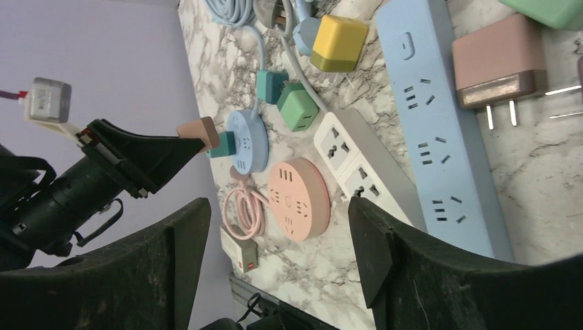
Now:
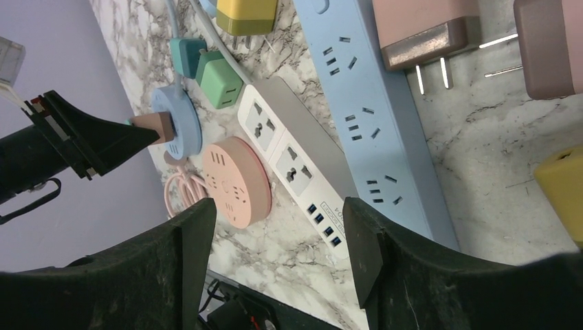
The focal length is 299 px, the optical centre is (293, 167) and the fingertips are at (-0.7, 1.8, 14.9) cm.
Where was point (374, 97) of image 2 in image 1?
[447, 129]
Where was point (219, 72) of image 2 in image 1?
[300, 101]
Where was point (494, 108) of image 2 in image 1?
[557, 146]
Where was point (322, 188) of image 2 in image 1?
[387, 206]
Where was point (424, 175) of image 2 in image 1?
[488, 200]
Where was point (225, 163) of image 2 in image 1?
[292, 179]
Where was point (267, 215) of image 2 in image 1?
[322, 232]
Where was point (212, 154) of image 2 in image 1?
[281, 171]
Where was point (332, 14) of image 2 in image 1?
[416, 61]
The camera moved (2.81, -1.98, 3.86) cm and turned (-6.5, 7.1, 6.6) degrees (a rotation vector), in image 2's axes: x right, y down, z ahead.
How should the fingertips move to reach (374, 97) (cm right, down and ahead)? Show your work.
Match in image 1: (447, 129)
Lens distortion: small
Corrected for the turn = (447, 129) rotated by (6.5, -7.1, -6.6) degrees = (399, 82)
Disparity in x = 399 − 374 = 25 px
Pixels from centre = 399 − 293 = 106 px
Depth = (focal length × move right − pixels from centre × move ahead) ÷ disparity = (299 × 2.81 − 106 × 3.86) ÷ 25 = (840.19 − 409.16) ÷ 25 = 431.03 ÷ 25 = 17.2 cm
Right of the camera = (x − centre x) × depth ÷ focal length = (374 − 293) × 17.2 ÷ 299 = 4.7 cm
Down from the camera = (y − centre y) × depth ÷ focal length = (97 − 167) × 17.2 ÷ 299 = -4.0 cm
From the fingertips = (right, down, depth) − fingertips = (4.7, -4.0, 17.2) − (-0.7, 1.8, 14.9) = (5.4, -5.8, 2.3) cm
Between the fingers? no
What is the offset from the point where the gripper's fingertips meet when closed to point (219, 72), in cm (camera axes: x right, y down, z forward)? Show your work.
Match in image 1: (300, 101)
Lens distortion: small
Corrected for the turn = (300, 101) rotated by (6.5, -7.1, -6.6) degrees = (253, 66)
Disparity in x = 253 − 219 = 34 px
Pixels from centre = 253 − 293 = -40 px
Depth = (focal length × move right − pixels from centre × move ahead) ÷ disparity = (299 × 2.81 − (-40) × 3.86) ÷ 34 = (840.19 − (-154.4)) ÷ 34 = 994.59 ÷ 34 = 29.3 cm
Right of the camera = (x − centre x) × depth ÷ focal length = (219 − 293) × 29.3 ÷ 299 = -7.3 cm
Down from the camera = (y − centre y) × depth ÷ focal length = (72 − 167) × 29.3 ÷ 299 = -9.3 cm
From the fingertips = (right, down, depth) − fingertips = (-7.3, -9.3, 29.3) − (-0.7, 1.8, 14.9) = (-6.6, -11.1, 14.4) cm
Between the fingers? no
